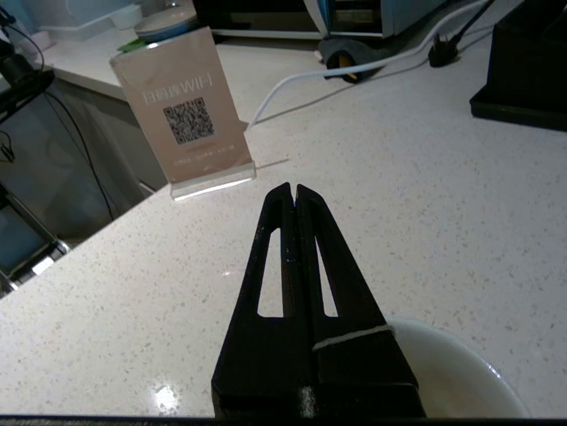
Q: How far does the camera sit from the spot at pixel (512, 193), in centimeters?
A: 33.5 cm
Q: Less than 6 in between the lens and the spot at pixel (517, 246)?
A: no
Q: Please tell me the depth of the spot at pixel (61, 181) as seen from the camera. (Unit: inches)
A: 56.9 in
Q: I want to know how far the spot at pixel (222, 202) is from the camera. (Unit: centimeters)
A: 41.3 cm
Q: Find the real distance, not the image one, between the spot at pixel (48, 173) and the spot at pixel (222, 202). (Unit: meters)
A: 1.287 m
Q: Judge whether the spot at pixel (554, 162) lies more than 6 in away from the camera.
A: yes
